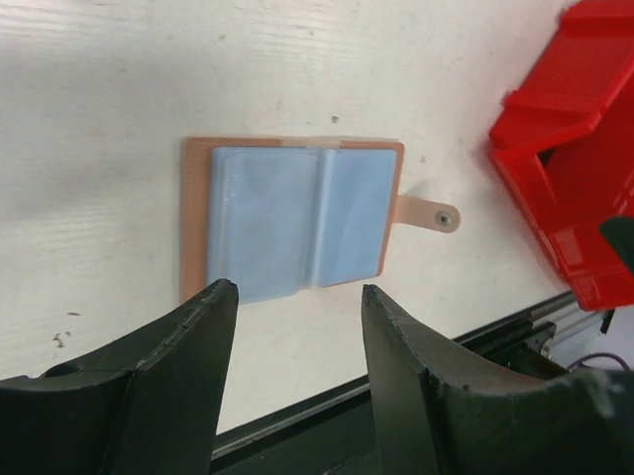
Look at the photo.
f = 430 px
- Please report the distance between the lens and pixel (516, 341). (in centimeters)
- Approx. 54.3 cm.
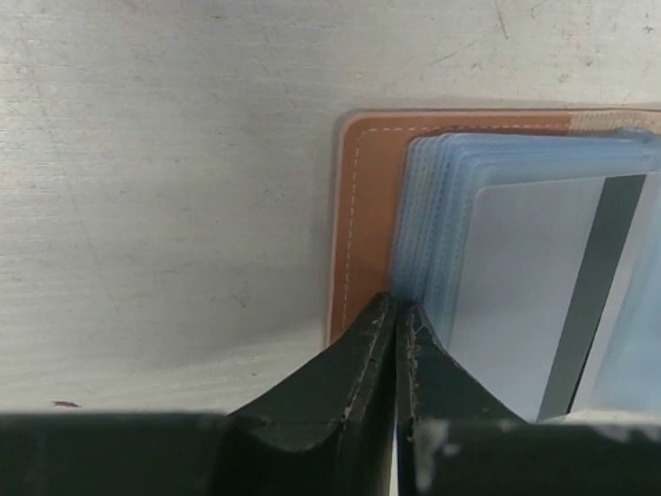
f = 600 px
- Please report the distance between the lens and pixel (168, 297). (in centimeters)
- Approx. 14.5 cm.
